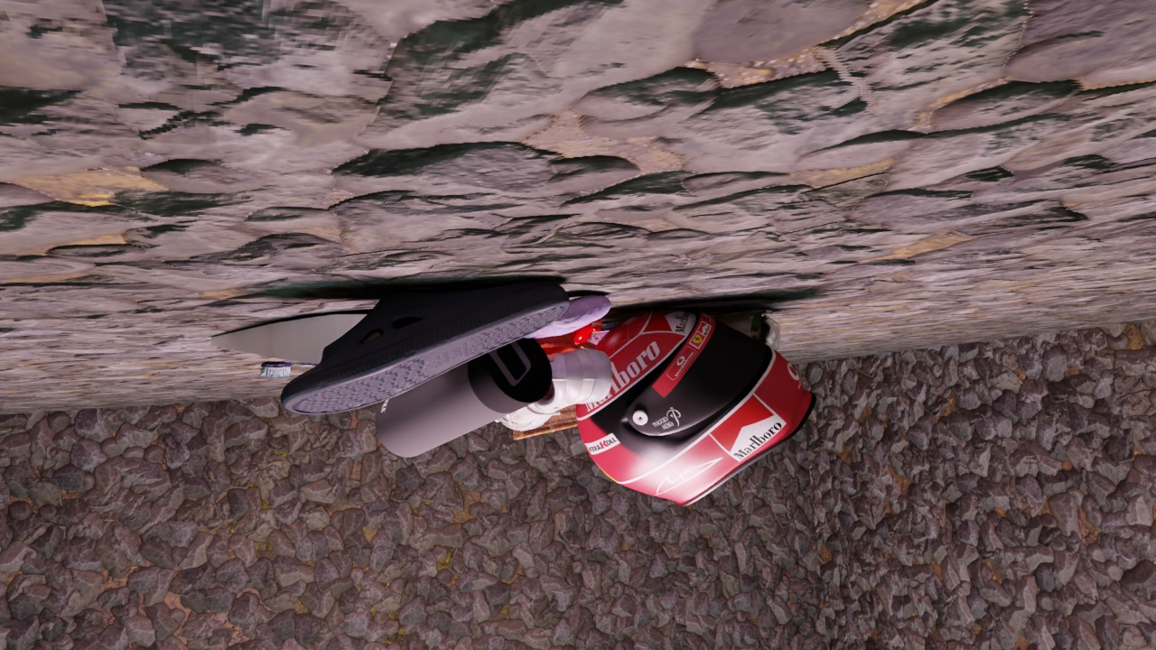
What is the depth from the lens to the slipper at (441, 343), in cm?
73.7
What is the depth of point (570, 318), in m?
0.85
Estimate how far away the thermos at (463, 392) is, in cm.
94.3
